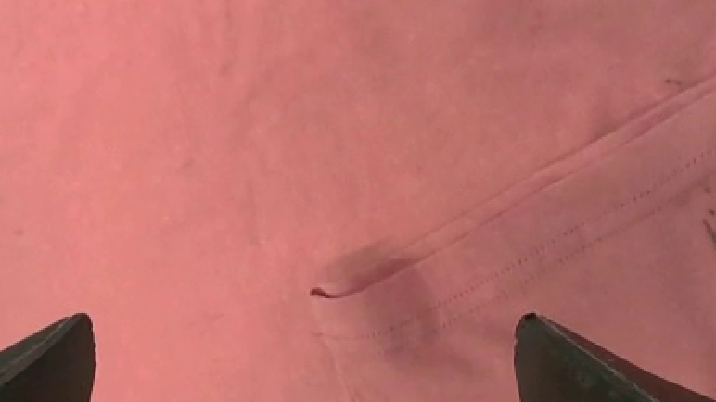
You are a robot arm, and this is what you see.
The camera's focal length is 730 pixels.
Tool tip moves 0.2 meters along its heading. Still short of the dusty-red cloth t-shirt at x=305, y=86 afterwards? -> No.
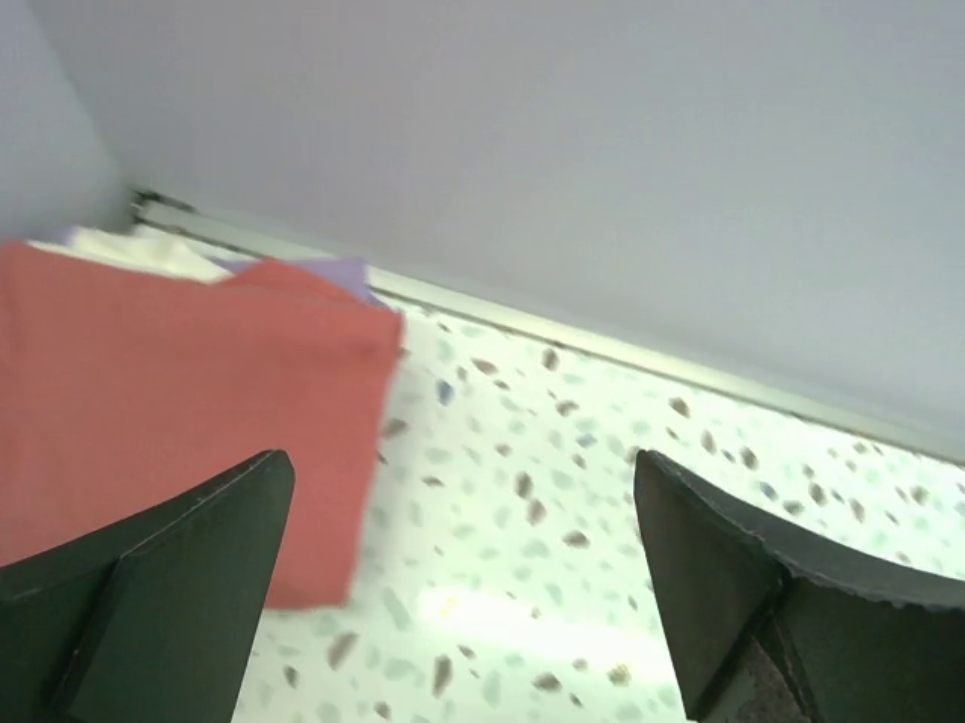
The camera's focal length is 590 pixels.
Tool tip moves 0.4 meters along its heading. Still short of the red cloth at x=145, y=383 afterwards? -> No.
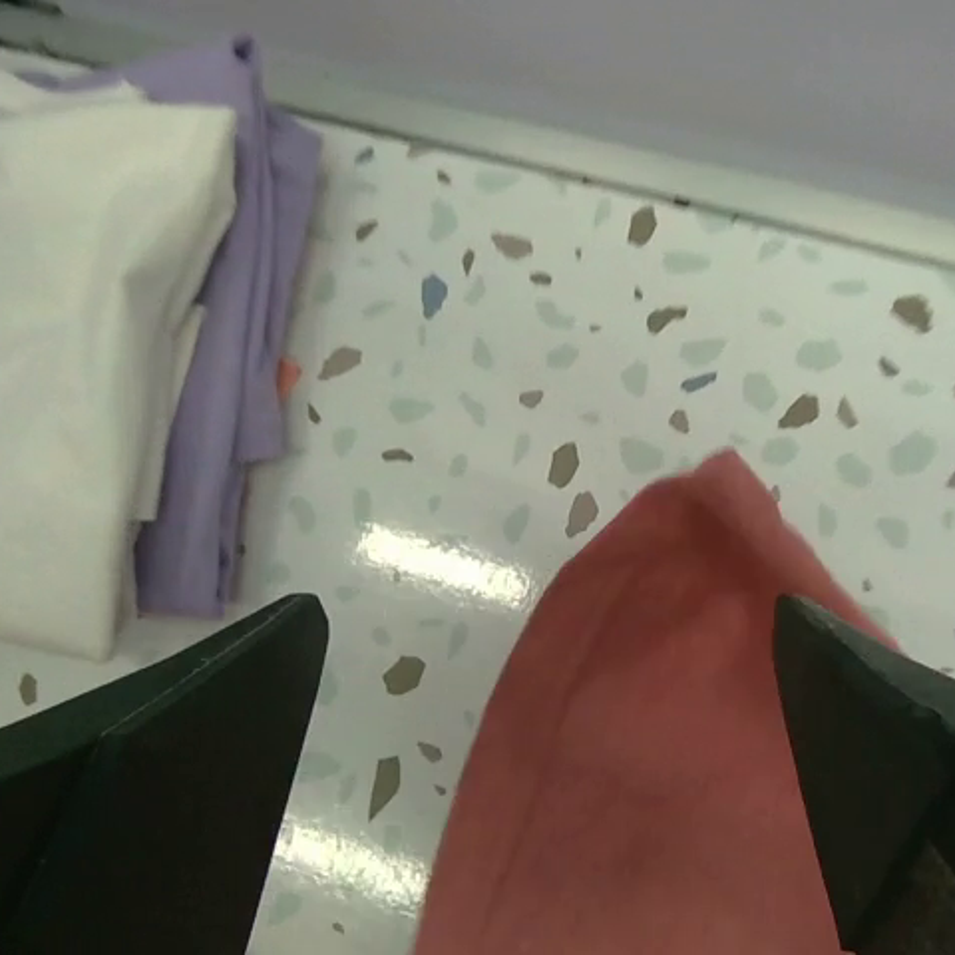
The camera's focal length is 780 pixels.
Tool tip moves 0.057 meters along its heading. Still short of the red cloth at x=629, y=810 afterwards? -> No.
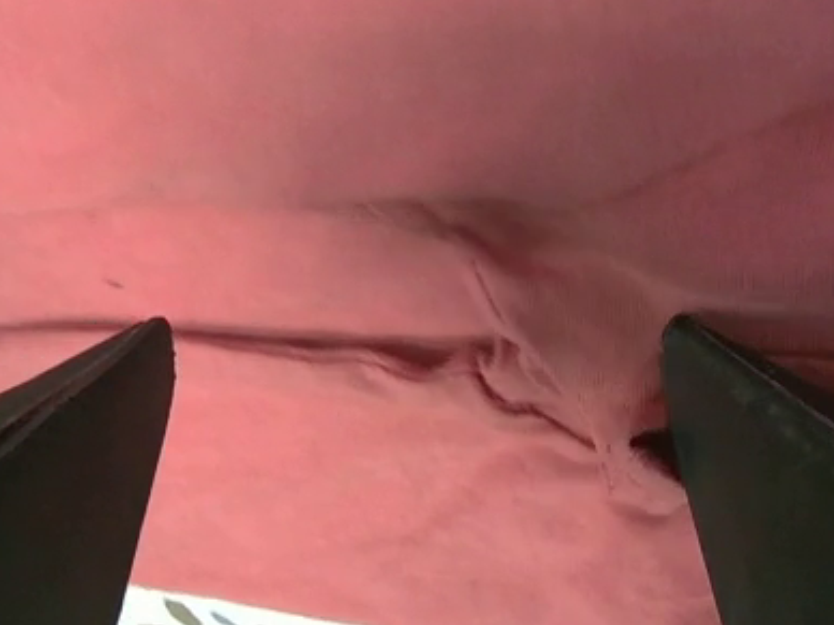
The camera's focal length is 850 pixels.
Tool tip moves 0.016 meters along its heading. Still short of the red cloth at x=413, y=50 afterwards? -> Yes.
